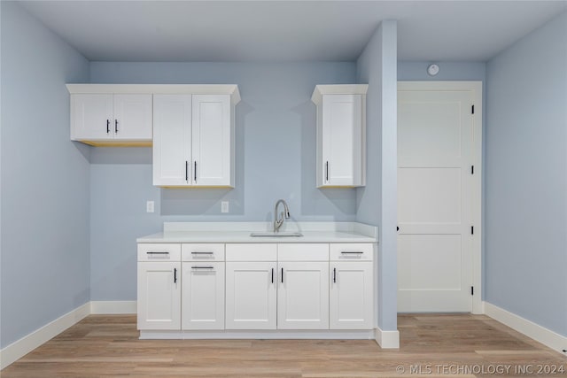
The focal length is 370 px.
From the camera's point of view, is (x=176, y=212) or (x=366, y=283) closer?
(x=366, y=283)

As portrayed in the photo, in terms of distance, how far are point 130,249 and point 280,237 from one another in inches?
65.1

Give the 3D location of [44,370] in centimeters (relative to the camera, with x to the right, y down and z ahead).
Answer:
(-161, 123, 252)

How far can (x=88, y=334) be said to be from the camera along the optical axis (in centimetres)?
321

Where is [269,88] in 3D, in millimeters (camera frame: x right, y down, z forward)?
(-141, -1026, 3830)

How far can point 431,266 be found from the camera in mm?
3832

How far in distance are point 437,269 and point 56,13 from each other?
4072 mm

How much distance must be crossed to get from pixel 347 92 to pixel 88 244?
293 cm

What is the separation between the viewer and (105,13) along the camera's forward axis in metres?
2.86

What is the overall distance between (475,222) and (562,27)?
6.13 feet

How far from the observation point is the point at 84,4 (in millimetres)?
2723

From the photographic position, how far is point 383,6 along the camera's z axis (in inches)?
109

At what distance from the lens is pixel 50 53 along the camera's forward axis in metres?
3.14

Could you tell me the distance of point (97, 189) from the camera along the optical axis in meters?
3.78

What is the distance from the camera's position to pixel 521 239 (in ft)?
10.8

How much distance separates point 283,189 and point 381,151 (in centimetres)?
121

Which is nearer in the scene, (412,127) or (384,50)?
(384,50)

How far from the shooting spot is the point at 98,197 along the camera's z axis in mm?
3781

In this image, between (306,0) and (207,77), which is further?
(207,77)

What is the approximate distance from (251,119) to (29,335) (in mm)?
2612

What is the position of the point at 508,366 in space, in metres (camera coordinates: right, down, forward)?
(1.56, 1.23, 2.59)
